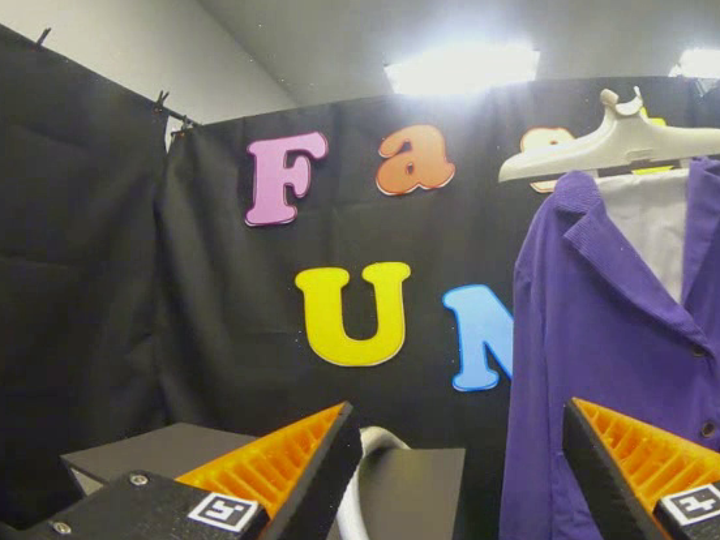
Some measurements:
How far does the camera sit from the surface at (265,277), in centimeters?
about 112.4 cm
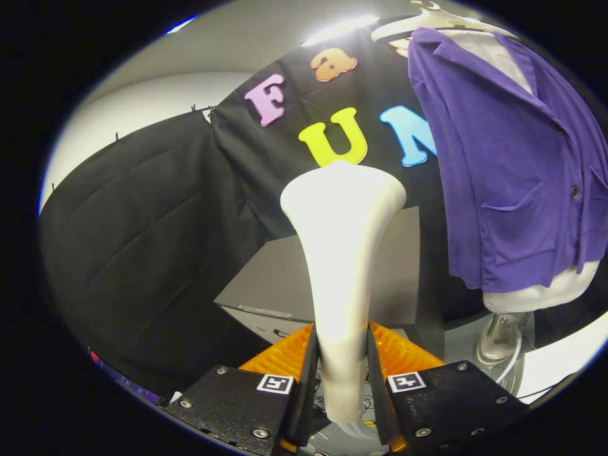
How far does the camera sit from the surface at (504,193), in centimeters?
about 19.7 cm
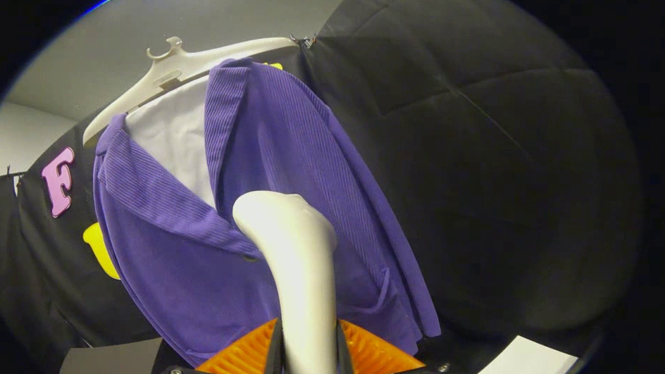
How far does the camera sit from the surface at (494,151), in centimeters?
about 45.9 cm
